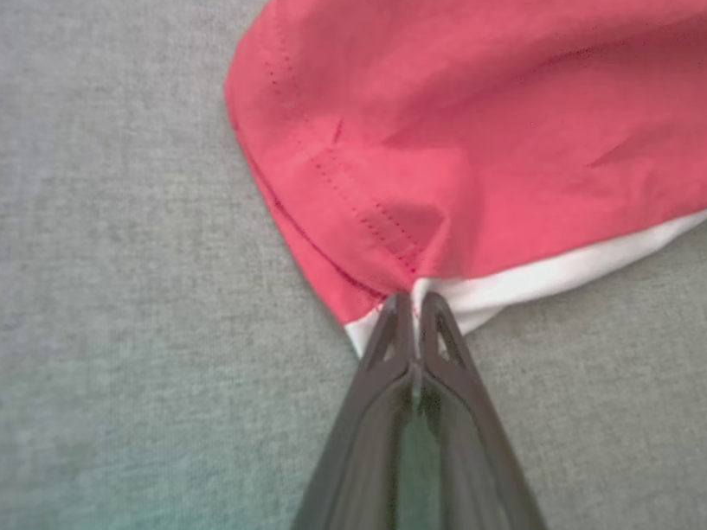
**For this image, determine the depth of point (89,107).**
About 0.116 metres

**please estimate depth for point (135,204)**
About 0.104 metres

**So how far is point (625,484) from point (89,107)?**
About 0.164 metres

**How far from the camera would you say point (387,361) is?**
About 0.081 metres

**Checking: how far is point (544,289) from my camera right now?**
About 0.108 metres

